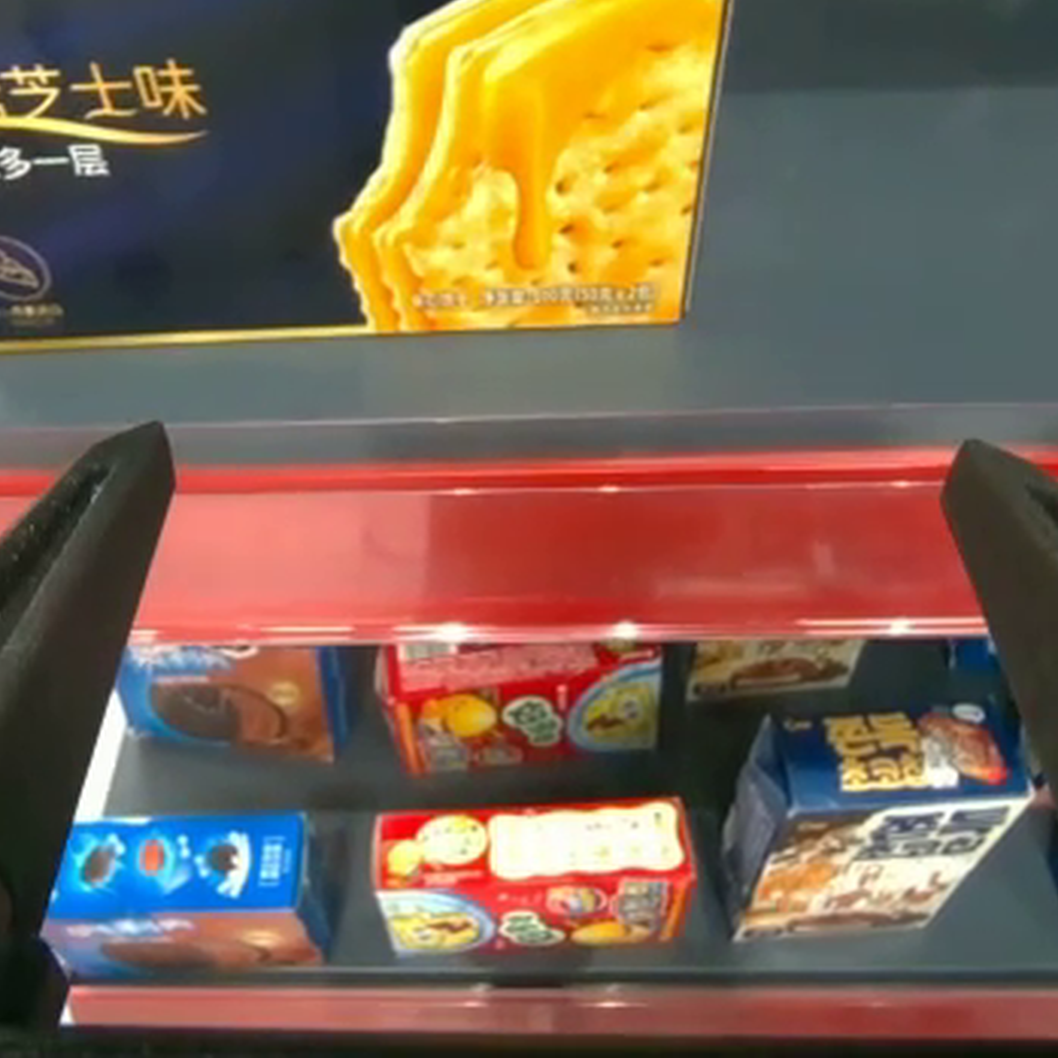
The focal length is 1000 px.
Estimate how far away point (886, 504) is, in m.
0.201
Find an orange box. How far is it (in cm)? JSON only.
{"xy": [556, 874], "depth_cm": 45.3}
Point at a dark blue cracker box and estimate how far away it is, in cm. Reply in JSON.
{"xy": [186, 889], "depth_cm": 45.0}
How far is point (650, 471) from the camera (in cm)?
19.9
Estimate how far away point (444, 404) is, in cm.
20.7
